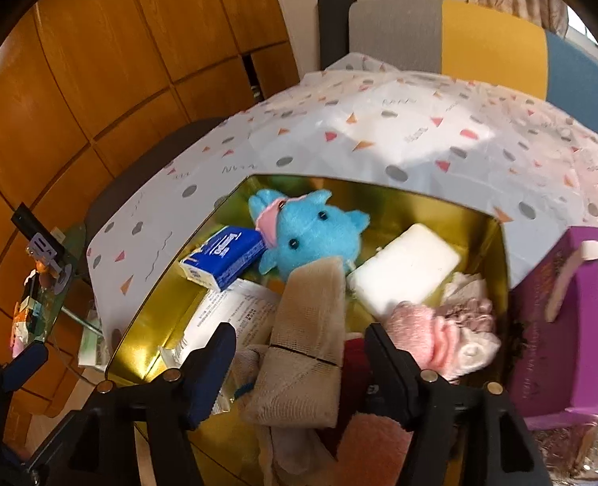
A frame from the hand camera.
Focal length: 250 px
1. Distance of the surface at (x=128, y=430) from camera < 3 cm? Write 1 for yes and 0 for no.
0
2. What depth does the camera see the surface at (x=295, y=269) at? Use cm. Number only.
16.8
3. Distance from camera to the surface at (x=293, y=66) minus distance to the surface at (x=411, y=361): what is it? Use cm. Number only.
110.9
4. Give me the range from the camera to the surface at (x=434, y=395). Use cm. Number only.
5.7
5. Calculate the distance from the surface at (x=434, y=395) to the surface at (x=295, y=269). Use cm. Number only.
12.4
